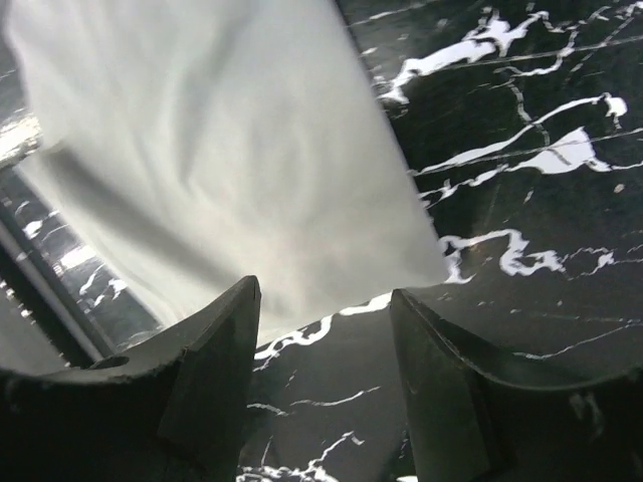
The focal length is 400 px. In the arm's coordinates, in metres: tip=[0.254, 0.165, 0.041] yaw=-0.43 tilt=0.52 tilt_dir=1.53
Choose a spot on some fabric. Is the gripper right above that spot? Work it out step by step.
Fabric: pixel (219, 150)
Where the gripper would land: (335, 263)
Offset right in the picture: about -0.050 m
Offset up in the picture: about 0.049 m
Picture right, in the arm's axes = (cos(yaw), sin(yaw)) = (cos(-0.43), sin(-0.43)) = (0.909, -0.417)
Picture up, in the arm's axes = (-sin(yaw), cos(yaw)) = (0.417, 0.909)
Move = offset right * picture right + offset up * picture up = -0.050 * (0.909, -0.417) + 0.049 * (0.417, 0.909) = (-0.025, 0.065) m
New position = tip + move = (0.254, 0.165) + (-0.025, 0.065) = (0.229, 0.230) m
Length of the move = sqrt((-0.025)^2 + 0.065^2) = 0.070 m
Lined up (within 0.02 m)? 0.070 >= 0.02, so no
